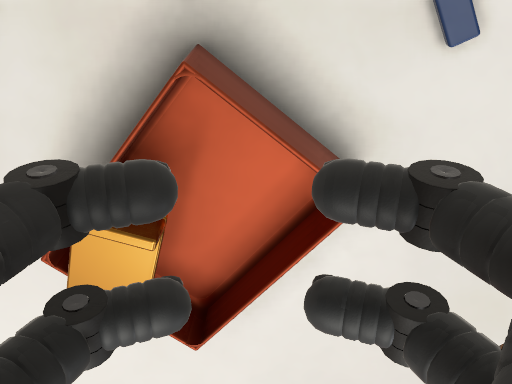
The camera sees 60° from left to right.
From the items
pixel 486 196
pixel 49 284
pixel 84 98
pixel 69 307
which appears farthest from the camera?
pixel 49 284

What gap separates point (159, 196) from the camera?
0.10 m

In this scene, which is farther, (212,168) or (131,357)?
(131,357)

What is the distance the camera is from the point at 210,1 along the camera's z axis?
0.762 feet

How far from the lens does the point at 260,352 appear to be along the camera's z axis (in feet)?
1.19

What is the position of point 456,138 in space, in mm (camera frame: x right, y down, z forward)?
(117, -31, 261)

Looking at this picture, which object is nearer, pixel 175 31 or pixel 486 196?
pixel 486 196

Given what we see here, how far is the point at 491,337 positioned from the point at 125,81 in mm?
317

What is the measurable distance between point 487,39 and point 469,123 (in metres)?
0.05

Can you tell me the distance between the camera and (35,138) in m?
0.28

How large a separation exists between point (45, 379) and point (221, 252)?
211 mm

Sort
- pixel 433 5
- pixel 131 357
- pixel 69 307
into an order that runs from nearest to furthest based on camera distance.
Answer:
pixel 69 307 → pixel 433 5 → pixel 131 357

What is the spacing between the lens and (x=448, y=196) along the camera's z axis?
0.307 feet

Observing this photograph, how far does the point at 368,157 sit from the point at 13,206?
0.711 ft

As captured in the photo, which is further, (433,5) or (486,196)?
(433,5)

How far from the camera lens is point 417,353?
0.11 metres

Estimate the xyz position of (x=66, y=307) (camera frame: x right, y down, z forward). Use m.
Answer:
(-0.049, 0.030, 0.114)

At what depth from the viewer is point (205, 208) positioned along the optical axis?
29.3 cm

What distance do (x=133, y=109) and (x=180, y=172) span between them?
47 mm

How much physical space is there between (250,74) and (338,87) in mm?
50

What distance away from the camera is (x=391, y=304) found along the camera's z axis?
116 mm

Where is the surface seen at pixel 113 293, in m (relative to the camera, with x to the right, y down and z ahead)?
(-0.039, 0.027, 0.121)

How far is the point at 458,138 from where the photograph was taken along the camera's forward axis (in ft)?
0.85
